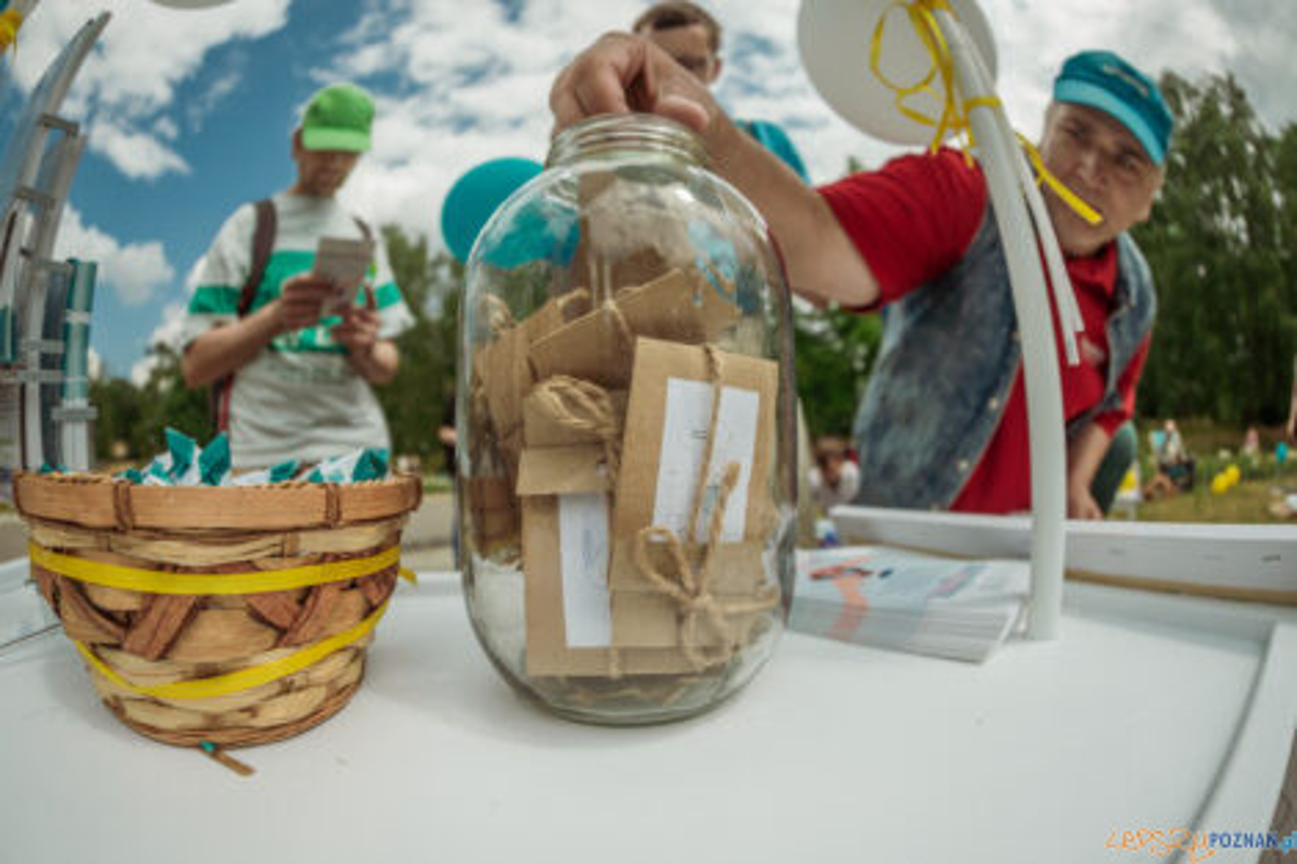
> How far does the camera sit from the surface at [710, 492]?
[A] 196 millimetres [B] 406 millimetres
B
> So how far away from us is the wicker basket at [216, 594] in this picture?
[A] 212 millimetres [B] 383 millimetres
B
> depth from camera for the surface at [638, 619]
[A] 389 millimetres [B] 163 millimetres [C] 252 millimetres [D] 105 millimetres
A
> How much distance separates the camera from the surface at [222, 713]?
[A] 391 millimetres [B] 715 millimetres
A
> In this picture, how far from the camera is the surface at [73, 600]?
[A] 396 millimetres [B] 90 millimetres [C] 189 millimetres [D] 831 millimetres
A
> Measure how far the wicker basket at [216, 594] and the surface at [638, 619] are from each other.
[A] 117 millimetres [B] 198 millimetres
B
